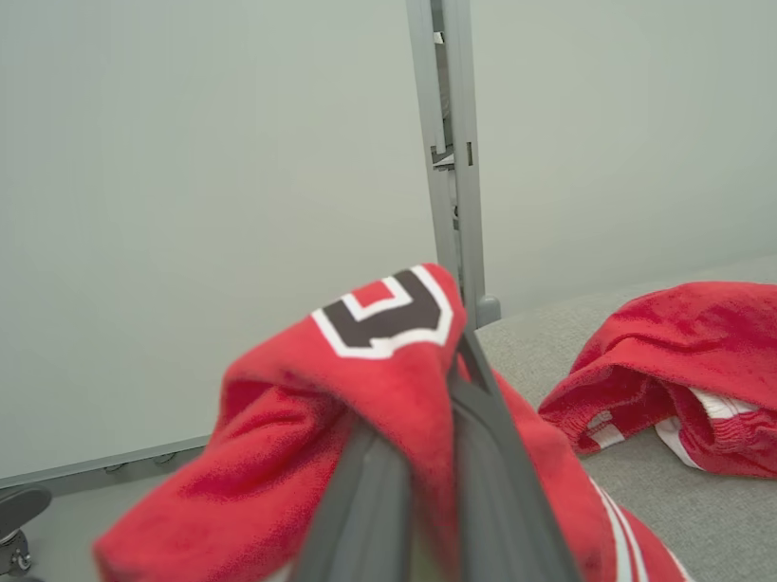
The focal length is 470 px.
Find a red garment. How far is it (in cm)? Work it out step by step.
Pixel: (736, 362)
Endpoints: (705, 469), (717, 283)
Size in pixels = sqrt((717 - 705)^2 + (469 - 283)^2) = 186 px
Actual size ≈ 11.6 cm
Depth = focal length * actual size / size in pixels = 470 * 11.6 / 186 = 29.3 cm
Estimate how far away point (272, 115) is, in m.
0.64
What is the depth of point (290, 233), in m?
0.71
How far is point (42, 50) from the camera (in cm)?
55.5
